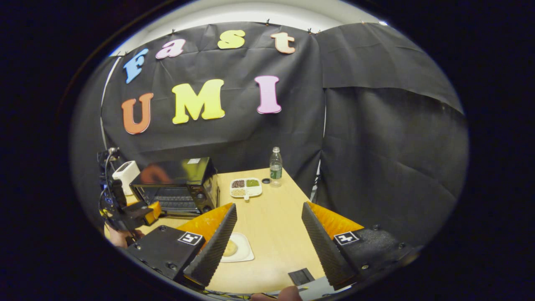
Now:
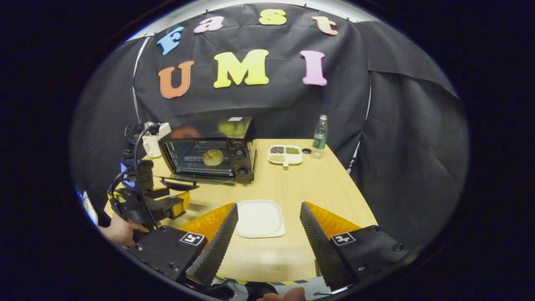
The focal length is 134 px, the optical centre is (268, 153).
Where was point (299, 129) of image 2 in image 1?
[258, 159]
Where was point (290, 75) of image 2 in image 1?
[245, 105]
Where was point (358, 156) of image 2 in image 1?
[321, 174]
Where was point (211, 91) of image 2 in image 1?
[171, 127]
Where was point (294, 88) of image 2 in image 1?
[249, 120]
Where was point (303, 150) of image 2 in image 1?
[263, 180]
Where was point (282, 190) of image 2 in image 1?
[247, 223]
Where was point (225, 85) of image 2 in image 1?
[184, 121]
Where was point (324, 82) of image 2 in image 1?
[278, 109]
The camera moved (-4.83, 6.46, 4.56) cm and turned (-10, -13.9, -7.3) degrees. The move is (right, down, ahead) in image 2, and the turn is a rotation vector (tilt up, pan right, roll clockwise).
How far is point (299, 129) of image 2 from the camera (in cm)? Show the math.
Same point in image 1: (258, 159)
Lens distortion: small
With the camera's turn undone = (258, 159) rotated by (10, 13.9, 7.3) degrees = (292, 136)
Parallax in x = 292 - 299 = -7 px, too small to triangulate
Estimated depth ≈ 86.7 cm
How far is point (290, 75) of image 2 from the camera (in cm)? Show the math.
Same point in image 1: (245, 105)
Lens distortion: too large to triangulate
Estimated depth ≈ 69.1 cm
